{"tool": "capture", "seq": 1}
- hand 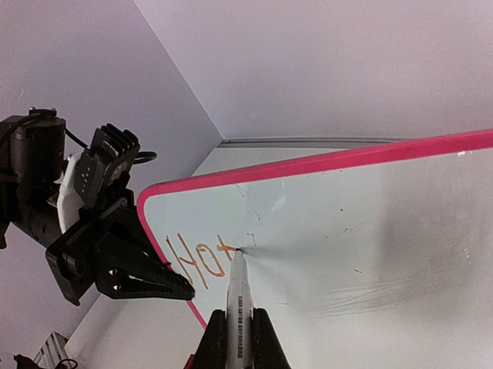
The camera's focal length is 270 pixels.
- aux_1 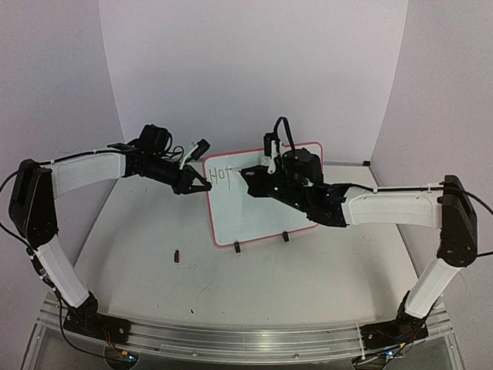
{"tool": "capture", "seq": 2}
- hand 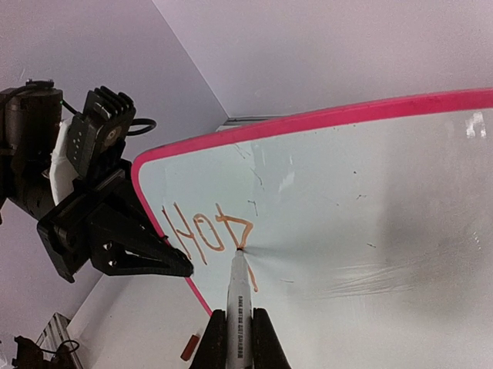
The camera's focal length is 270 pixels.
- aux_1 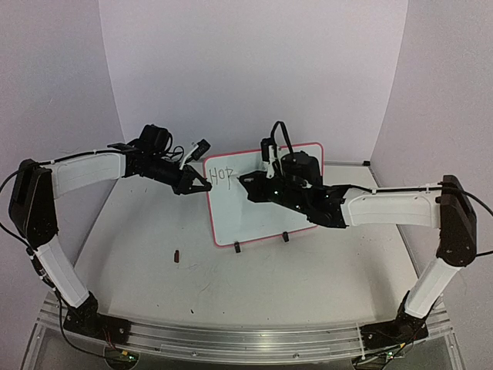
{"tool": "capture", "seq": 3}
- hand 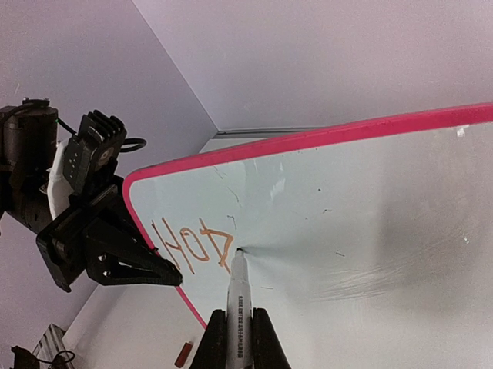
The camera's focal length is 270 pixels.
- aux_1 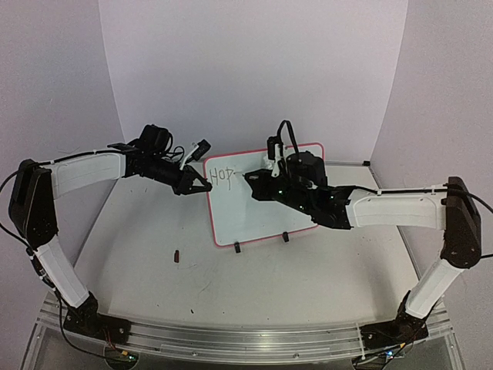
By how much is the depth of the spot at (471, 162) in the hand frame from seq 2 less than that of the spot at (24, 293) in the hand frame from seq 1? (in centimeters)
36.8 centimeters
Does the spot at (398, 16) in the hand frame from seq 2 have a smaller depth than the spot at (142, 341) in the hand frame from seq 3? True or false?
true
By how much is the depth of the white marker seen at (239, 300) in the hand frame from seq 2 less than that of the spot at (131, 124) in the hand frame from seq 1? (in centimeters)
52.9 centimeters
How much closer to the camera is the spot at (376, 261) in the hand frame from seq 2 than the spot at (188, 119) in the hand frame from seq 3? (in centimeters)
66.0 centimeters
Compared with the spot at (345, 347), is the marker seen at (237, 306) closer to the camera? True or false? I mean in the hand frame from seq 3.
true
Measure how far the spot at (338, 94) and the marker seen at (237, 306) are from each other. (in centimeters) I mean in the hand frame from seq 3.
53.1 centimeters
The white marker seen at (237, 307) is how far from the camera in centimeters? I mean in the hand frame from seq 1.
9.2 centimeters
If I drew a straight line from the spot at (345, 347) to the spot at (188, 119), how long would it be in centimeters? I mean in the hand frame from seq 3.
72.7 centimeters
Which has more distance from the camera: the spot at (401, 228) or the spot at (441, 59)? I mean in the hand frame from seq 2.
the spot at (441, 59)
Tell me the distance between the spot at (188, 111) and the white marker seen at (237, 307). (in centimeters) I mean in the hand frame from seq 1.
73.2 centimeters
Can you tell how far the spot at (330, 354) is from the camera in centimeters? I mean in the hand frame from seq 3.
16.9 centimeters
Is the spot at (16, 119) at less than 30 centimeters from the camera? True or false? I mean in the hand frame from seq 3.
true
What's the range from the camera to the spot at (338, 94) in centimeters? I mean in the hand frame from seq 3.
51.7 centimeters
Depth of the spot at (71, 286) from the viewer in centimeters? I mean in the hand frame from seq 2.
53.7 centimeters
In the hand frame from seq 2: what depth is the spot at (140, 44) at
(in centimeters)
58.3 centimeters
